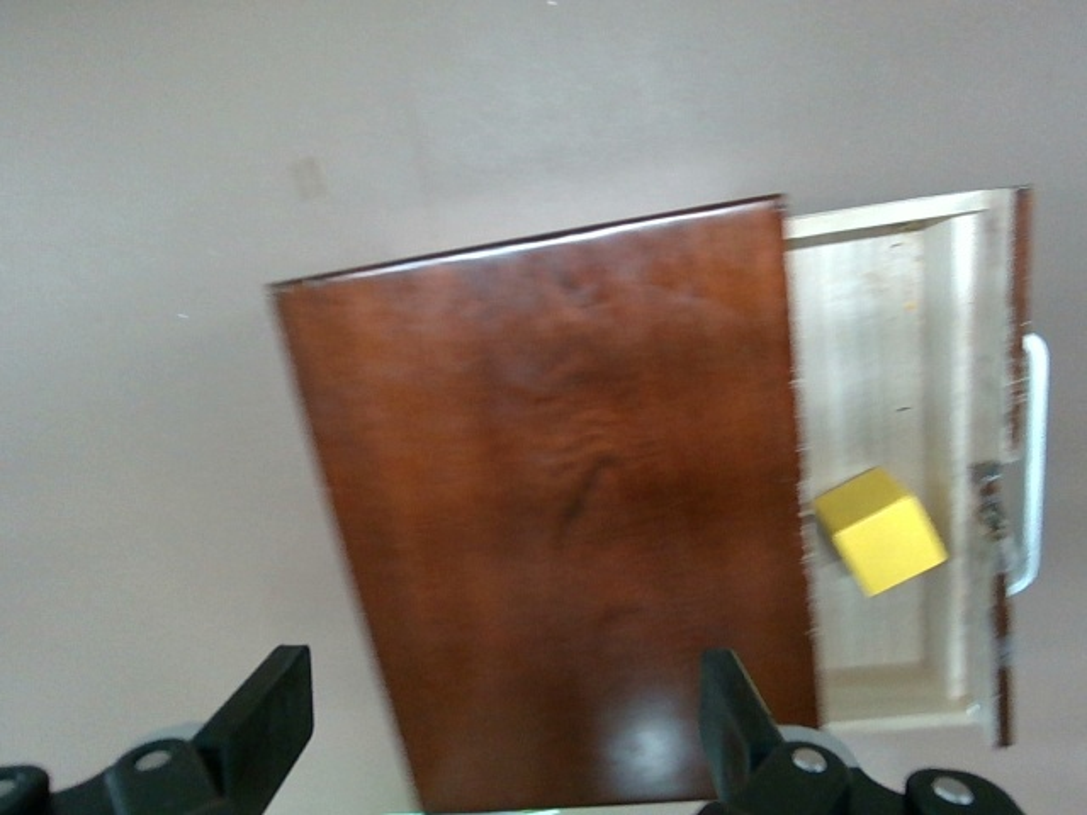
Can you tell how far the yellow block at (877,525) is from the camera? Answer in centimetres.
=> 38.0
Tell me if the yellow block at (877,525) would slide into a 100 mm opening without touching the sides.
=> Yes
